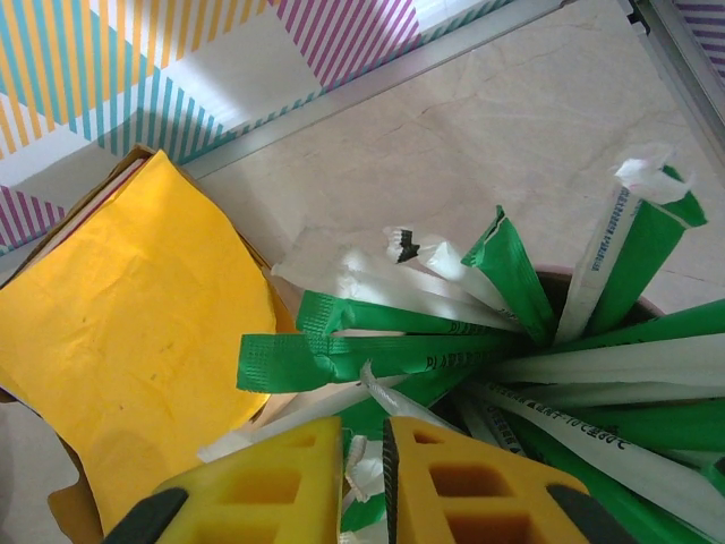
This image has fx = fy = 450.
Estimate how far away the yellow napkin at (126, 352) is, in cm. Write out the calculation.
Real size ≈ 19.6 cm
Edge pixels: (48, 421), (245, 248)
Size in pixels = sqrt((245 - 48)^2 + (421 - 248)^2) = 262 px
Depth = focal length * real size / size in pixels = 450 * 19.6 / 262 = 33.7 cm
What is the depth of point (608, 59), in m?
0.297
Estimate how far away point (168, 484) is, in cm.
6.5
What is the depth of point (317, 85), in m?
0.362
